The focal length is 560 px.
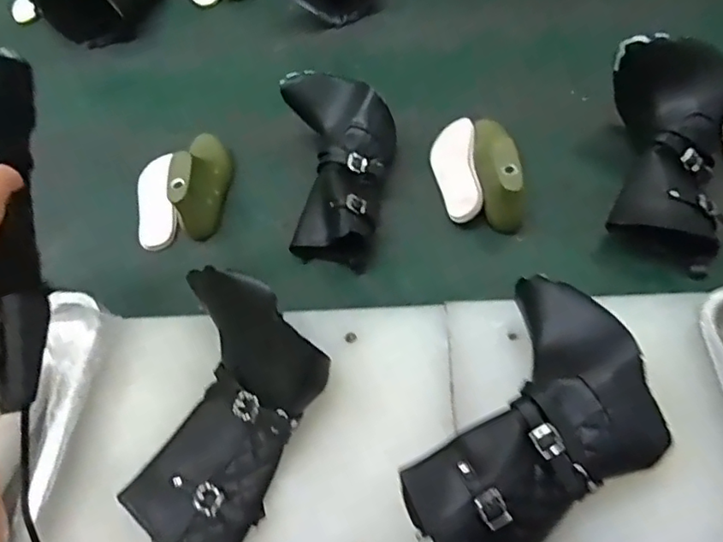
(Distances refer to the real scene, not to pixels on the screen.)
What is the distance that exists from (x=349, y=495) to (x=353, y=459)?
0.093ft

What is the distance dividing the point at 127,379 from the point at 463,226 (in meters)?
0.39

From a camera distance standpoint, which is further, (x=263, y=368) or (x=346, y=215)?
(x=346, y=215)

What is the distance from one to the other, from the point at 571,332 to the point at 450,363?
0.11 metres

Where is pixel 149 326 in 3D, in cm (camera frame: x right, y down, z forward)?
(-20.9, 5.4, 55.1)

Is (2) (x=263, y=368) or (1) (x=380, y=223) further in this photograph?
(1) (x=380, y=223)

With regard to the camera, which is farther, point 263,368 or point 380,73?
point 380,73

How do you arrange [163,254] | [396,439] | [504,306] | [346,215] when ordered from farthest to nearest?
[163,254]
[346,215]
[504,306]
[396,439]

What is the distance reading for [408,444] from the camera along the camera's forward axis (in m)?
0.47

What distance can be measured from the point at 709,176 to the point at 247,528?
584 mm

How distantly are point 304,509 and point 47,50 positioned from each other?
2.948 ft

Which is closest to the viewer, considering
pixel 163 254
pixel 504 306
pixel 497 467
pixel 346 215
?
pixel 497 467

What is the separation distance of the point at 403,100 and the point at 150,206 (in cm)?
36.3

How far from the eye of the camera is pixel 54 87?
88.2 cm

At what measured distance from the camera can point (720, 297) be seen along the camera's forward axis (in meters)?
0.50

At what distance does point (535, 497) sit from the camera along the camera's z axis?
1.303ft

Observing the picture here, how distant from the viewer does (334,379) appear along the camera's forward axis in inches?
20.00

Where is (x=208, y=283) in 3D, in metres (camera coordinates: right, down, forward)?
(-0.141, 0.011, 0.515)

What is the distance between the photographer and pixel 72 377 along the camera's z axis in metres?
0.51

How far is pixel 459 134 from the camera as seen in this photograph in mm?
689

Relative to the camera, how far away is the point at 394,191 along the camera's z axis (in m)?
0.67

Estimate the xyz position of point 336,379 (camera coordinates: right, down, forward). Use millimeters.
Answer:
(-22, 99, 507)

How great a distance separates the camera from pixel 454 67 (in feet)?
2.65
